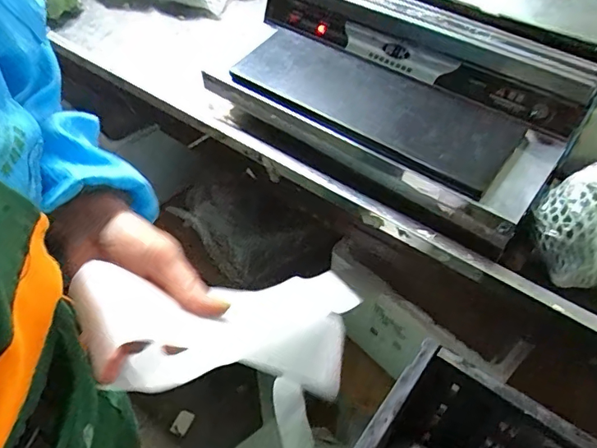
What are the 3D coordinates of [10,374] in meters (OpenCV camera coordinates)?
(-0.151, 0.079, 0.258)

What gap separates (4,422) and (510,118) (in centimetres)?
64.2

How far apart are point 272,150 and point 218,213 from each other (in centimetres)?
26.8

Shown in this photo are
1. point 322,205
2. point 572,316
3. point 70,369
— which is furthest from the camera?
point 322,205

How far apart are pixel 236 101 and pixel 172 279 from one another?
0.510 meters

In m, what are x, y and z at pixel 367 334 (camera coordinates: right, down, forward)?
(0.120, 0.192, 0.852)

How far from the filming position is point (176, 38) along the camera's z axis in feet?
3.292

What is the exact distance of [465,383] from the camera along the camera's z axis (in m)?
0.475

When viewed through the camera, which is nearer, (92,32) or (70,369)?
(70,369)

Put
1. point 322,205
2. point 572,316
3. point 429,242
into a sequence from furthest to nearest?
point 322,205 → point 429,242 → point 572,316

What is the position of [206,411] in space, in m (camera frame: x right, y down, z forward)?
(-0.235, 0.479, 1.259)

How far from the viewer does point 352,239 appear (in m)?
0.724

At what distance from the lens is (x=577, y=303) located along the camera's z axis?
55.4cm

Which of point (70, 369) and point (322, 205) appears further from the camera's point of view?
point (322, 205)

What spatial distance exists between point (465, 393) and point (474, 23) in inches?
20.83

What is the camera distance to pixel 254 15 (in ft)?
3.488

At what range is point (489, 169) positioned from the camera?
1.999 ft

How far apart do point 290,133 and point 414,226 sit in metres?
0.243

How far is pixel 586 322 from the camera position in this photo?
54.2 cm

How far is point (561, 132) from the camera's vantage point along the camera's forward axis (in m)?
0.633

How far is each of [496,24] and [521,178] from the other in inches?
10.18

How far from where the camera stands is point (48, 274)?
0.937 ft

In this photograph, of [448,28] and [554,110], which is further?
[448,28]
